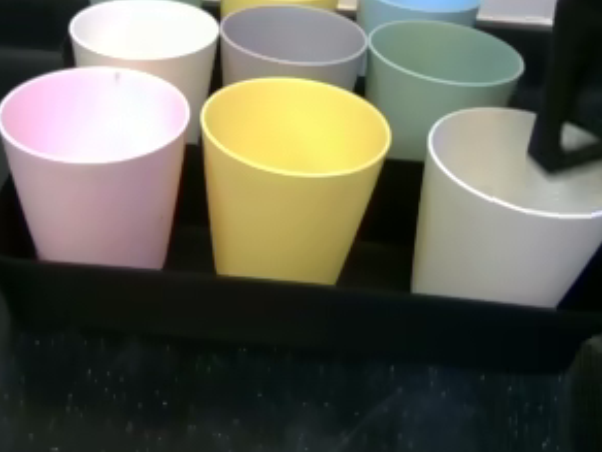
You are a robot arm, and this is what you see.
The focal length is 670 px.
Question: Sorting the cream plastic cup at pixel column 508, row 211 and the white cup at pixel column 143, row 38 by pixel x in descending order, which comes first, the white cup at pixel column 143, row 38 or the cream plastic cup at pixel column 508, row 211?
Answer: the cream plastic cup

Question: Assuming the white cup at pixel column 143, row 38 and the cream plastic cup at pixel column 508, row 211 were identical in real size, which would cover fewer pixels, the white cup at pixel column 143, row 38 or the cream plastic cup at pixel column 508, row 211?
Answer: the white cup

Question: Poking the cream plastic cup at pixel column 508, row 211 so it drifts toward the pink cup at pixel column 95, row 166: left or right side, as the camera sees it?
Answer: right

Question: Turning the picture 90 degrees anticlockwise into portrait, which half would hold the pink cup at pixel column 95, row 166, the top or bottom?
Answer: bottom

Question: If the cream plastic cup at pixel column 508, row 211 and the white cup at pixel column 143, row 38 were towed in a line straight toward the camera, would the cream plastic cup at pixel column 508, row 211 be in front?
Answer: yes

